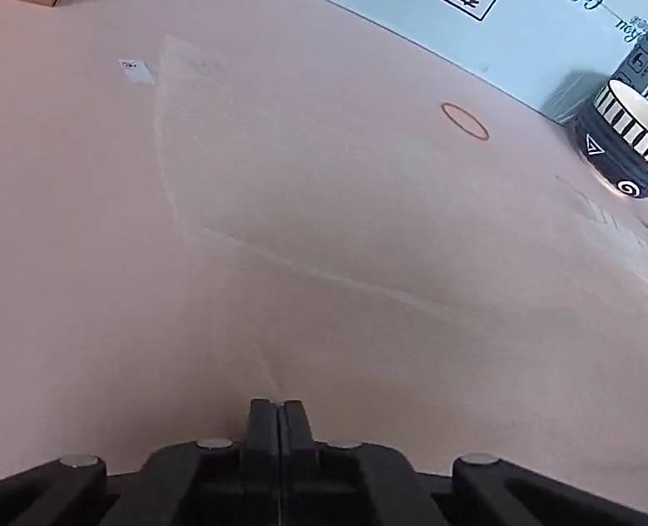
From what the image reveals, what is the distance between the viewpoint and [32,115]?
0.699 ft

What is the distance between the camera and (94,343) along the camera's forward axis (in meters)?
0.163

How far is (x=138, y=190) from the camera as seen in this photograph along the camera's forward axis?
216 millimetres

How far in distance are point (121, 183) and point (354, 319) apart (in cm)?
9.9

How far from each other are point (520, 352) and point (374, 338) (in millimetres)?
90

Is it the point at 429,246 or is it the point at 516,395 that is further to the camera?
the point at 429,246

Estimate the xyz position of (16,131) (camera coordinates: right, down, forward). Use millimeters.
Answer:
(-110, -48, 202)

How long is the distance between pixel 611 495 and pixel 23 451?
0.780 ft

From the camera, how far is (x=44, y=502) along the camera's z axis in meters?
0.076

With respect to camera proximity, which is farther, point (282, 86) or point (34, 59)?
point (282, 86)

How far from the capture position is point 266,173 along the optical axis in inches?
10.58

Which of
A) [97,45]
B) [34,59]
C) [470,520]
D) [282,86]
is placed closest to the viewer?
[470,520]

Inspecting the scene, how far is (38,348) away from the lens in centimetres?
15.2

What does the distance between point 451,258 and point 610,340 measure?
12.7cm

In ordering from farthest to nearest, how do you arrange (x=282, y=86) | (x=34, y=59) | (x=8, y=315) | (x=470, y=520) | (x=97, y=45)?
(x=282, y=86)
(x=97, y=45)
(x=34, y=59)
(x=8, y=315)
(x=470, y=520)

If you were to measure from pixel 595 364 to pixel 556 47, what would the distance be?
0.395 m

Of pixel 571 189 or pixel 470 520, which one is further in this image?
pixel 571 189

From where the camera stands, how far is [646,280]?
1.510 feet

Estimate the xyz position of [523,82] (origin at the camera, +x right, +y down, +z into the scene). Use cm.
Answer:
(21.0, -18.7, 61.0)

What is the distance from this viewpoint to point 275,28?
40.4 cm

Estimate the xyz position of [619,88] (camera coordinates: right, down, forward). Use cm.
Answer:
(31.7, -18.4, 59.5)

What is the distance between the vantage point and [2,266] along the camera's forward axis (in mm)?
162

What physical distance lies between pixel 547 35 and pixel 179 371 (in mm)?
547
